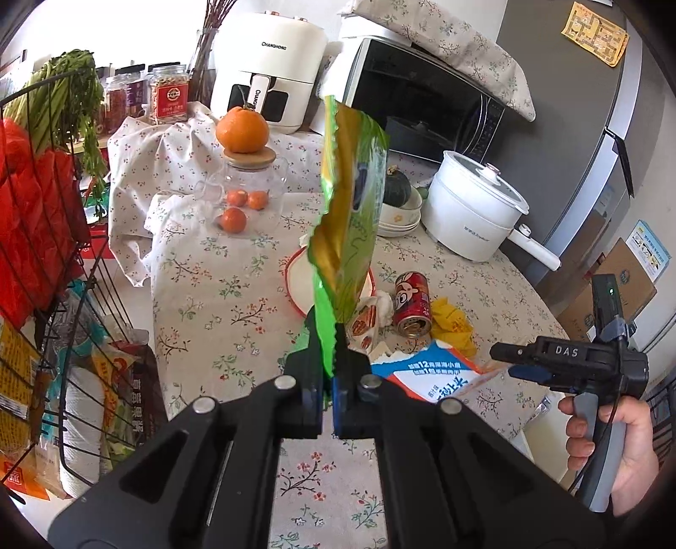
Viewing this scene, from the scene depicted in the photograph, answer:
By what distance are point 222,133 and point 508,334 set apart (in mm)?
587

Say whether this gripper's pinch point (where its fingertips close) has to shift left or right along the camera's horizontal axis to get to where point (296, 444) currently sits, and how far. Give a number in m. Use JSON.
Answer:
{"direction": "left", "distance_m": 0.029}

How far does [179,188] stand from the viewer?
1.677 feet

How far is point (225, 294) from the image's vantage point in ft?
1.04

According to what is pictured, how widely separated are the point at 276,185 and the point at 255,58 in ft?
0.96

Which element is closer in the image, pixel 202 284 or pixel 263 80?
pixel 202 284

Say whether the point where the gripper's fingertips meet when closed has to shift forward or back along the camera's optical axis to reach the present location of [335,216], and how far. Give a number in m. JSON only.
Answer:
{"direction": "back", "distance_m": 0.049}

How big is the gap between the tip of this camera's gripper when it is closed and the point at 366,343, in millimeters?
189

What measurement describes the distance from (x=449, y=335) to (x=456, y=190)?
29.4 centimetres

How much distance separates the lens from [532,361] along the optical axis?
6.53 inches

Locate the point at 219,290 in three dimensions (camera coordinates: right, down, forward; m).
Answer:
(-0.140, 0.032, 0.317)

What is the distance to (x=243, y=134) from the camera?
0.32 meters

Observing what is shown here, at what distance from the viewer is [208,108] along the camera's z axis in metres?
0.49

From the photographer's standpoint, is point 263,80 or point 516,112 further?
point 516,112

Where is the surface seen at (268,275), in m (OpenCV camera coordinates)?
(-0.082, 0.014, 0.357)

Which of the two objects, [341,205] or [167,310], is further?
[167,310]

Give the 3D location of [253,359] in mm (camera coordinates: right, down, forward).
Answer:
(-80, 103, 265)

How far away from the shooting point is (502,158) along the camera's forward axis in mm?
697

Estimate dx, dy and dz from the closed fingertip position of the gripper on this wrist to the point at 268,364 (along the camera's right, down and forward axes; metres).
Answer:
(-0.064, 0.073, 0.135)

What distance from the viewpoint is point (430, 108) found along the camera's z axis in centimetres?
49.3

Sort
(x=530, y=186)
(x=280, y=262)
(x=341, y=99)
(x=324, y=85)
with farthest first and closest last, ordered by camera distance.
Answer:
(x=530, y=186) > (x=324, y=85) > (x=341, y=99) > (x=280, y=262)

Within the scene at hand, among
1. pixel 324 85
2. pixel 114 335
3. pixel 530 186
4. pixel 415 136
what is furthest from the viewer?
pixel 530 186

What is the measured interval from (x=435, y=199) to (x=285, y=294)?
0.38 m

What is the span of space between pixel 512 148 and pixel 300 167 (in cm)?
71.6

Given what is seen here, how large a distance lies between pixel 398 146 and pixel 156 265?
0.56 m

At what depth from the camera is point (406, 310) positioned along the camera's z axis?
323 mm

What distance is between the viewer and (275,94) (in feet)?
1.52
